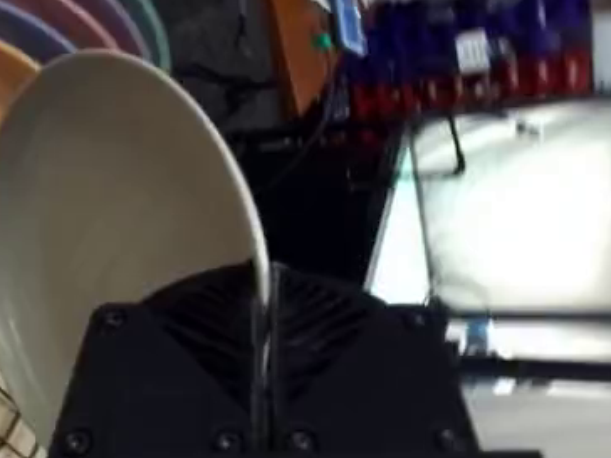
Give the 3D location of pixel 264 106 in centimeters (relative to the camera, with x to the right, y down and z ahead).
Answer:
(-22.5, -66.2, 330.1)

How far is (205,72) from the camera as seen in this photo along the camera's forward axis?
2595mm

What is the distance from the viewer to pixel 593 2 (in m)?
4.014

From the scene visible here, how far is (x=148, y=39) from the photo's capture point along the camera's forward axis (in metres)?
0.391

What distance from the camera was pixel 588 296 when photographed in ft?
10.147

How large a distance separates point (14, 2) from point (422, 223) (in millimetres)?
2979

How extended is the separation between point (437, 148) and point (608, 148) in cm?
74.8

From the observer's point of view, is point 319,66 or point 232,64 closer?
point 319,66

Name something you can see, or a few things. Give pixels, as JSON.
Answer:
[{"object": "plate", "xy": [108, 235]}]

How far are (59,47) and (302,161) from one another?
7.527ft

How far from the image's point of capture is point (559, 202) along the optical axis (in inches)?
117.99

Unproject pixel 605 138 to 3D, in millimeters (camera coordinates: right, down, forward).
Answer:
(1346, -411, 2884)

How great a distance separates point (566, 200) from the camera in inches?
117.58

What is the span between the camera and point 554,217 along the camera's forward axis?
3023mm

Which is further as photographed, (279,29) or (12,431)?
(279,29)

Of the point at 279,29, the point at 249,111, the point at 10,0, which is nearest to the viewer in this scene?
the point at 10,0

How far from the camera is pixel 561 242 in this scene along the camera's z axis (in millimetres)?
3049

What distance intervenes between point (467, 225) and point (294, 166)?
105.8 centimetres
